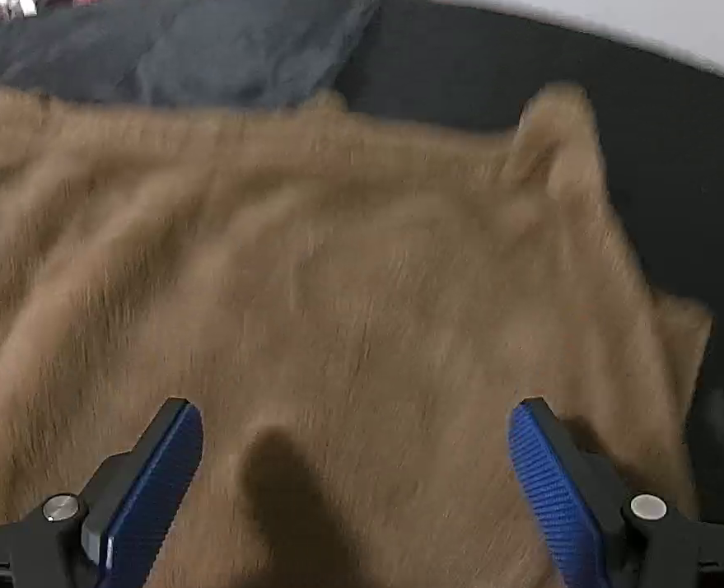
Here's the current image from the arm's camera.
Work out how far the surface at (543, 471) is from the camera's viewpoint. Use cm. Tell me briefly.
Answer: Depth: 9.5 cm.
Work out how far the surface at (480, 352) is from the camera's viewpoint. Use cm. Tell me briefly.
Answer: That's 16.7 cm.
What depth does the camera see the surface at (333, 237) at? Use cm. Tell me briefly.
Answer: About 19.5 cm.
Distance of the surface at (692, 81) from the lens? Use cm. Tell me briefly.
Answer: Roughly 31.7 cm.
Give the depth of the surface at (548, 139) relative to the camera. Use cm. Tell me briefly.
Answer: The camera is 19.3 cm from the surface at (548, 139).
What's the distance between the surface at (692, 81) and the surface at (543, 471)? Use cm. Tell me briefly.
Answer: That's roughly 37.7 cm.
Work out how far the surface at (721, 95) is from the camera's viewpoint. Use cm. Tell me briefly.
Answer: Somewhere near 31.0 cm.
